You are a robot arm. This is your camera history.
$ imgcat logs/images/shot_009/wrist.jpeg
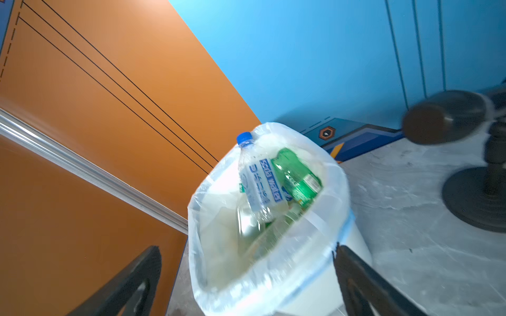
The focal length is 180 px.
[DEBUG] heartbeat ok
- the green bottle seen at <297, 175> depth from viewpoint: 329 mm
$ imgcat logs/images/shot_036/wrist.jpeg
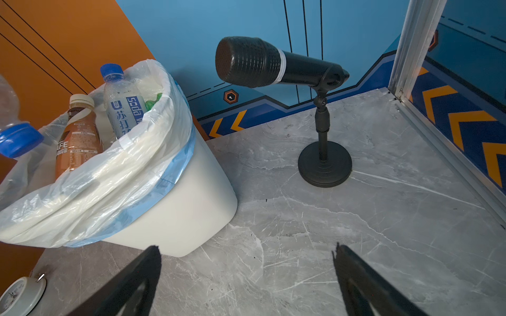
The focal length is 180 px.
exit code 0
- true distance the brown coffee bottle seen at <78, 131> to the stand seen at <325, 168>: 456 mm
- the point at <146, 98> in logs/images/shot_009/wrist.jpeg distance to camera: 472 mm
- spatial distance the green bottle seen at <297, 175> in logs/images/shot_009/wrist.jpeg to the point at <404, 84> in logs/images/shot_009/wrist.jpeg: 338 mm
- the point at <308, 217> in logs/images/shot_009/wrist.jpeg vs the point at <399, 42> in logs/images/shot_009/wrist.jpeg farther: the point at <399, 42> in logs/images/shot_009/wrist.jpeg
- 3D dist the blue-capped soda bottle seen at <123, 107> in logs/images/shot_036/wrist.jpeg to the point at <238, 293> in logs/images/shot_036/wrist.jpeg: 364 mm
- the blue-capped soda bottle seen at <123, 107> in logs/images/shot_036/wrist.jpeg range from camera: 286 mm
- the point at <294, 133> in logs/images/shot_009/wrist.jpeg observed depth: 281 mm
